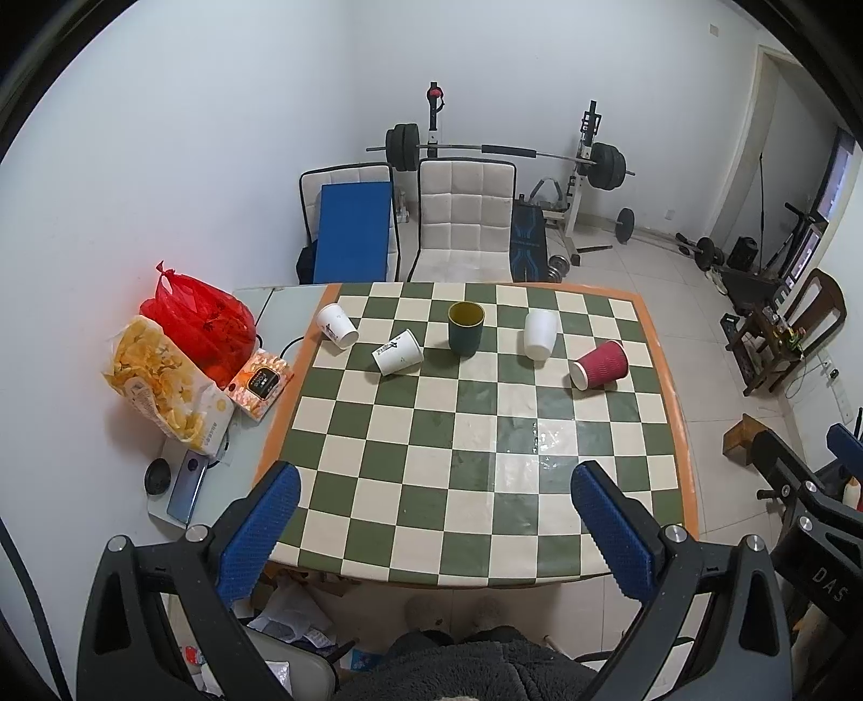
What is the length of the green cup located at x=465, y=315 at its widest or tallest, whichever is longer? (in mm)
117 mm.
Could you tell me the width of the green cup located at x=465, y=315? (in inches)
2.7 in.
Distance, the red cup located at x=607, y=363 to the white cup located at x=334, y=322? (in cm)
59.5 cm.
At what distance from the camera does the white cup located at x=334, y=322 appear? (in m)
0.711 m.
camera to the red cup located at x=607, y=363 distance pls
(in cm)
62.8 cm.
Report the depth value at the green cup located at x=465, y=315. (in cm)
68.3 cm.
